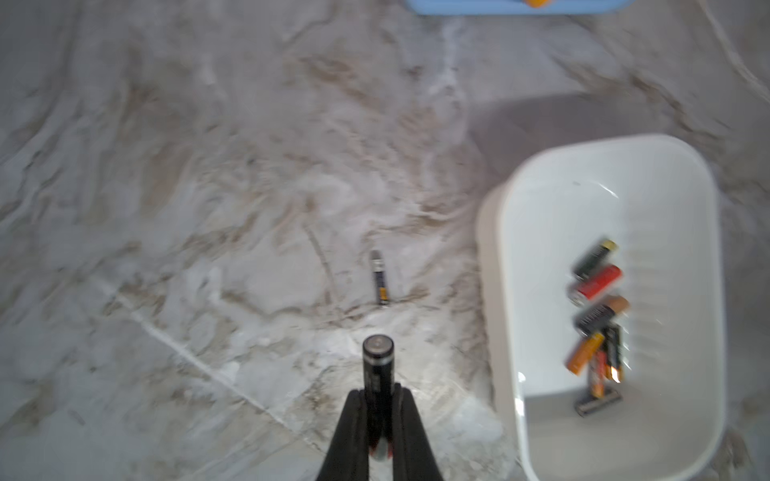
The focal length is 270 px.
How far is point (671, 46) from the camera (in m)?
0.25
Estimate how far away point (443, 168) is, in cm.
23.8
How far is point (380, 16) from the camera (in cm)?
22.5
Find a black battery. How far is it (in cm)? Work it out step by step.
Position in the image: (378, 344)
Edge pixels: (378, 334), (381, 438)
Size in the image = sqrt((381 - 378)**2 + (438 - 334)**2) = 104 px
Real size ~ 3.5 cm
Distance = focal length * real size / size in the image = 270 * 3.5 / 104 = 9.1 cm
